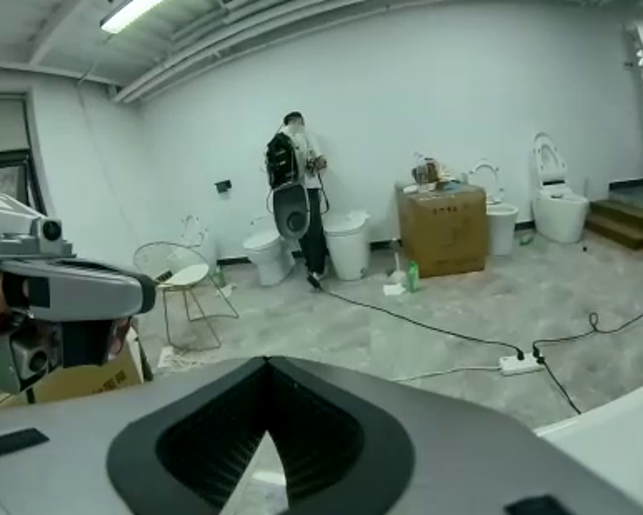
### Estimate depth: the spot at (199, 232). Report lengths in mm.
~2653 millimeters

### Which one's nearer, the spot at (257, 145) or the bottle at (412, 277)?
the bottle at (412, 277)

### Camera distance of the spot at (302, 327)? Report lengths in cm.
~166.5 centimeters

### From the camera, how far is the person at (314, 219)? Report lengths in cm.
~219.6 centimeters

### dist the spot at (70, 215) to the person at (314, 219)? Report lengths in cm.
~237.8 centimeters

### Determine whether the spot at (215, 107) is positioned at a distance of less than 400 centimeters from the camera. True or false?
true

